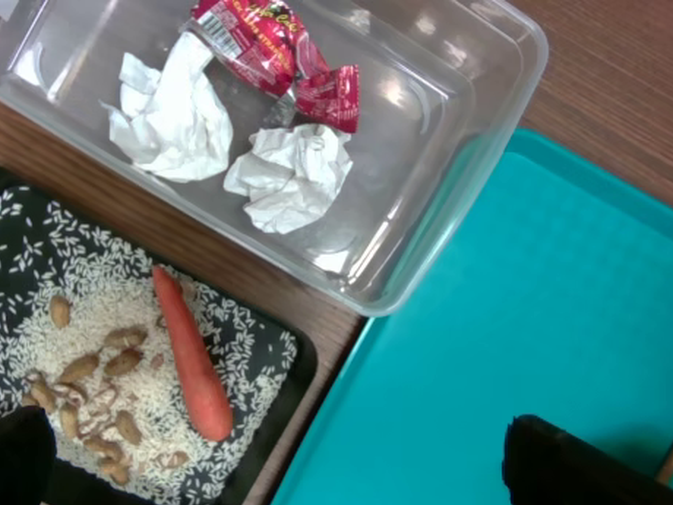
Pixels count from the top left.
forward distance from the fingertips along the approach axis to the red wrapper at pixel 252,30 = 11.1 in.
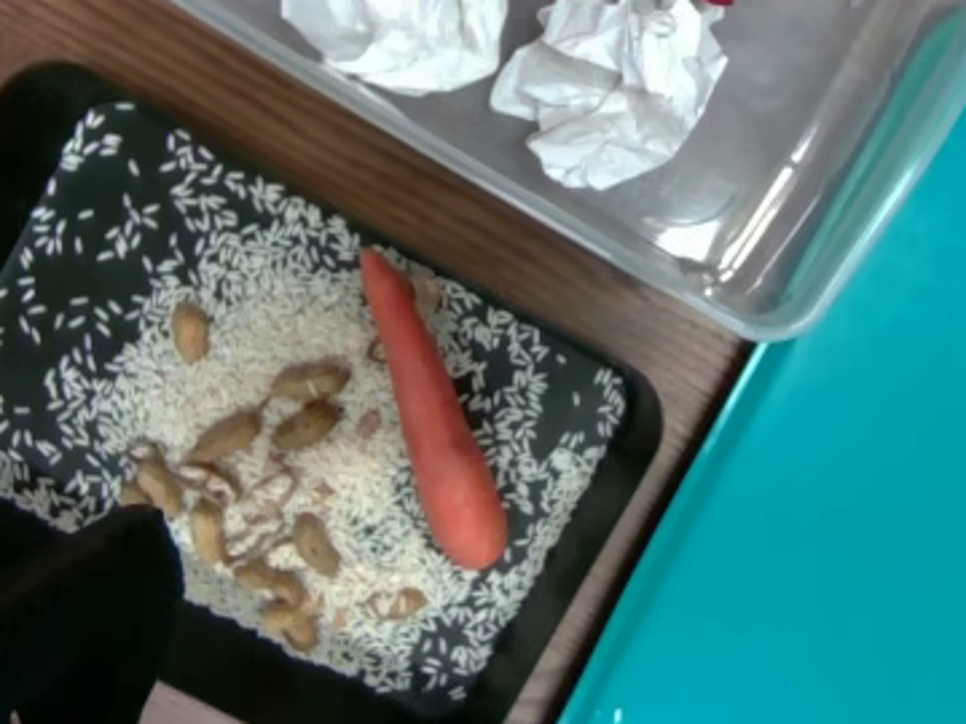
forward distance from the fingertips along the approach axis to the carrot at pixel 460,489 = 7.2 in.
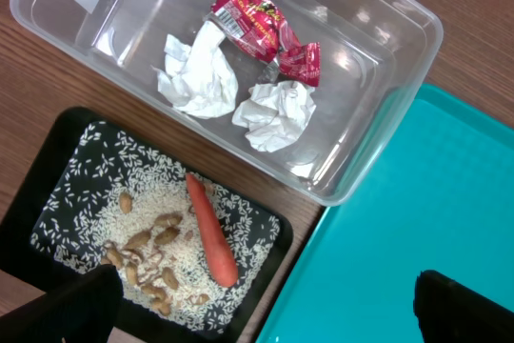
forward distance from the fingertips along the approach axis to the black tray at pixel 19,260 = 7.6 in.
